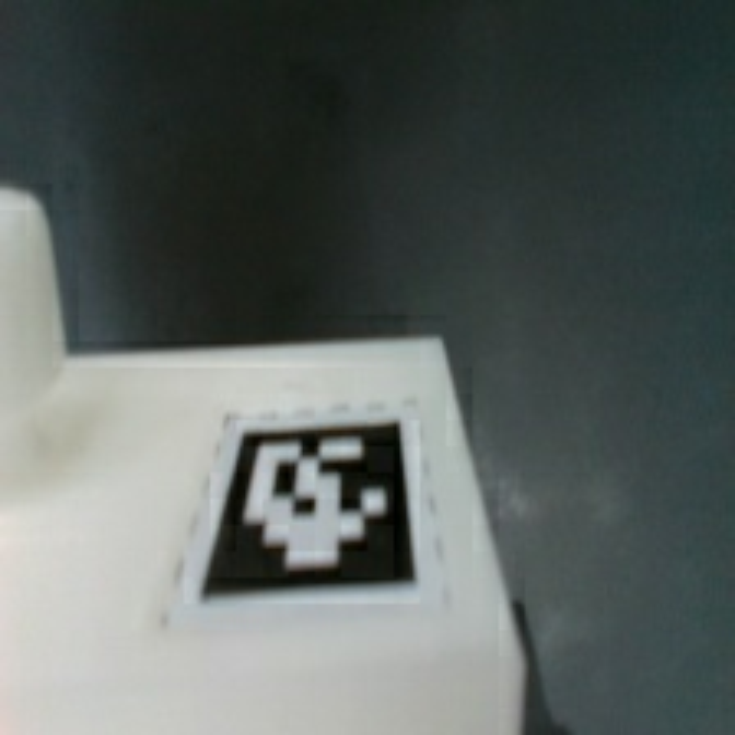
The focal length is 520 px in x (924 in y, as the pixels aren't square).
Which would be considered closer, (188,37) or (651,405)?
(188,37)

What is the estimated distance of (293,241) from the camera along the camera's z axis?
13.7cm

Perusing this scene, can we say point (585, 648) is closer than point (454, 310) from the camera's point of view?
No

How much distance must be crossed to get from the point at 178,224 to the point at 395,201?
57 millimetres

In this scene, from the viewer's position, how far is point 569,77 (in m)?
0.131

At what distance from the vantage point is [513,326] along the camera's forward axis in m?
0.143

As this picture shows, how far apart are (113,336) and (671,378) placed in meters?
0.155

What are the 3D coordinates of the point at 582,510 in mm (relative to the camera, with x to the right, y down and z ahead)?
(62, 25, 155)

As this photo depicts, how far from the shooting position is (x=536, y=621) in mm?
162

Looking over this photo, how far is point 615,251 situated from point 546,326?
21mm

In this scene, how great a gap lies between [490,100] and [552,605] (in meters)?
0.089

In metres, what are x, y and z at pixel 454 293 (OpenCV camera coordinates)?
(0.022, -0.010, 0.141)

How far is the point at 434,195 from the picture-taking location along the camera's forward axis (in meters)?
0.136

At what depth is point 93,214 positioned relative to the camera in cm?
13.4

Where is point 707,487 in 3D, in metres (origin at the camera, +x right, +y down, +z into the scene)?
(0.100, 0.021, 0.155)

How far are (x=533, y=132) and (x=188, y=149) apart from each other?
88 millimetres

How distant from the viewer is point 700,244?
14.0 centimetres

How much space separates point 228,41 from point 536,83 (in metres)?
0.077

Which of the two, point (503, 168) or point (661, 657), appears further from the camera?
point (661, 657)

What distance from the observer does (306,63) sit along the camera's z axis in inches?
5.07

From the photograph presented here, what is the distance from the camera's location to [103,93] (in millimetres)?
129
